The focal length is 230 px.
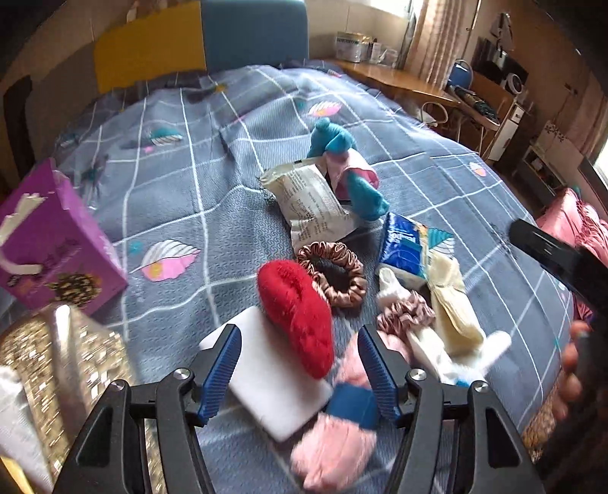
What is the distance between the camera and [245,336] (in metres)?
0.173

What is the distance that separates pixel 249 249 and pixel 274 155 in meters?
0.169

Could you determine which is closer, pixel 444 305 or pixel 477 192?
pixel 444 305

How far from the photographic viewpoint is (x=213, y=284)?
198 mm

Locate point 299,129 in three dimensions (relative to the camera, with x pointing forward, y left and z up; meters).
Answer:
(0.355, -0.002, 0.235)

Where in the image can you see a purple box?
(53,243)

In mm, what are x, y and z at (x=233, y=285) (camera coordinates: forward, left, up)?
(205, 59, -18)

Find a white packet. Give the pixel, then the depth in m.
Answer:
(315, 201), 0.226 m

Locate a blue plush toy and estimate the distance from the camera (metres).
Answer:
(342,167), 0.231 metres

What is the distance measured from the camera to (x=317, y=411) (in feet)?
0.483

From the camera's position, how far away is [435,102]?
674 millimetres

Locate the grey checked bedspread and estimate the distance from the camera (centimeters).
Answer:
(437,182), 32.4 centimeters

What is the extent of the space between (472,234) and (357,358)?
0.902 ft

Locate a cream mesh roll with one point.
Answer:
[452, 303]

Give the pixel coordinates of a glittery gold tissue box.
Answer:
[57,360]

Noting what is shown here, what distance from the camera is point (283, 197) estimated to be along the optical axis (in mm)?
246

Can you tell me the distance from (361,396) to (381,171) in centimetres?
30.8

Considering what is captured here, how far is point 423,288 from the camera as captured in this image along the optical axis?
226 mm

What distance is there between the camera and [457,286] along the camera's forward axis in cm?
19.9

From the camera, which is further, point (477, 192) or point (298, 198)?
point (477, 192)

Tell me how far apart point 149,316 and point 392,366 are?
0.207 meters

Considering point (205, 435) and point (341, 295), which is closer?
point (205, 435)

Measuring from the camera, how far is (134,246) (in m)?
0.221
